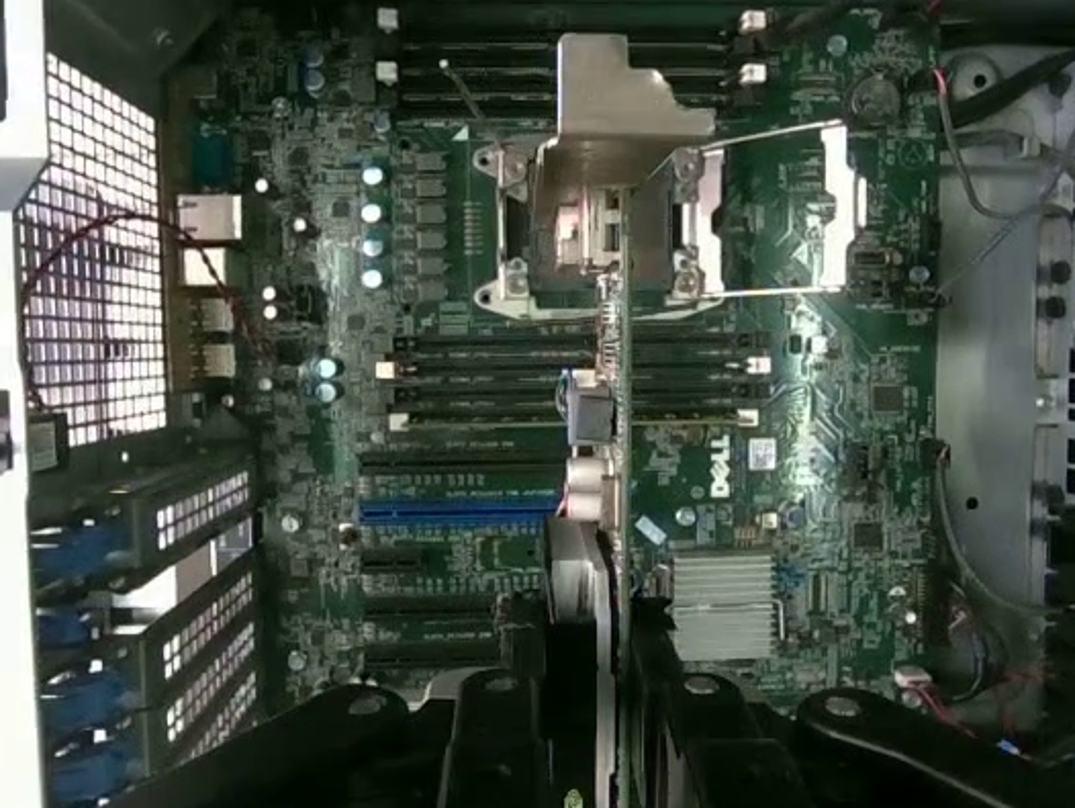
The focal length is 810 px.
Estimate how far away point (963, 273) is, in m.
0.340
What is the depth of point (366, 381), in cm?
33.1
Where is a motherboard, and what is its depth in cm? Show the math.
Position in the image: (424, 336)
Edges: (191, 356), (932, 356)
Size in pixels = 932 − 191 = 741 px
Real size ≈ 30.2 cm
Distance from the camera = focal length × real size / size in pixels = 810 × 30.2 / 741 = 33.0 cm
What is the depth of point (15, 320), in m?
0.180
